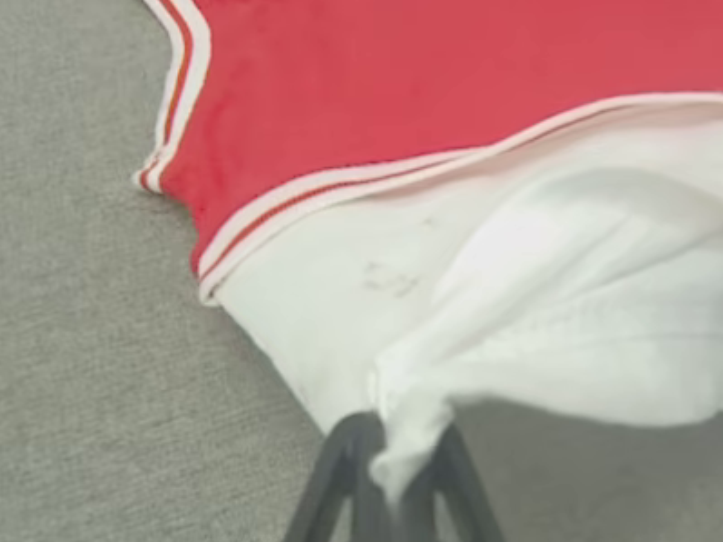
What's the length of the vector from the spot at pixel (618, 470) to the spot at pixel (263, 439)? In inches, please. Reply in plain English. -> That's roughly 3.2 in.
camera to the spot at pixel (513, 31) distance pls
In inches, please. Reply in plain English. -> 11.4 in, roughly.
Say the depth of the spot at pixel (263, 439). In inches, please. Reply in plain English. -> It's 8.2 in away.
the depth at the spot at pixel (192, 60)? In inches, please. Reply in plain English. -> It's about 12.4 in away.
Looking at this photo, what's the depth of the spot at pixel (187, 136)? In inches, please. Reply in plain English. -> It's about 11.1 in away.
